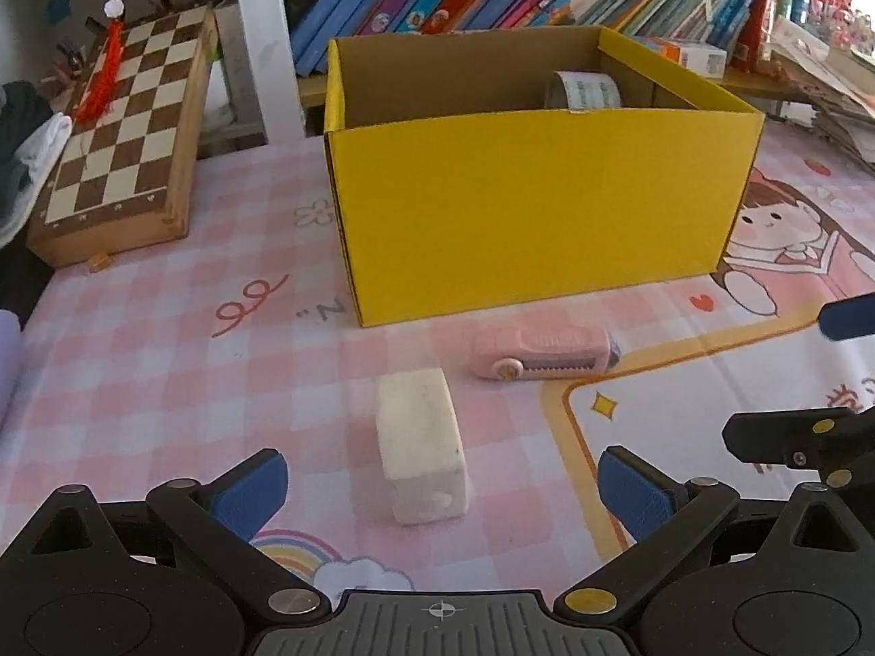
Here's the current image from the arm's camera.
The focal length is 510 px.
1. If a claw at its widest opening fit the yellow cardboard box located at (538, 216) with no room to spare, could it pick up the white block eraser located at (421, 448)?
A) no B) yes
B)
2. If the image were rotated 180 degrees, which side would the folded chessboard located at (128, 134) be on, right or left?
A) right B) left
A)
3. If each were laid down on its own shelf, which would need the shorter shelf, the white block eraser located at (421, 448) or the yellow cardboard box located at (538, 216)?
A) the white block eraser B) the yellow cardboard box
A)
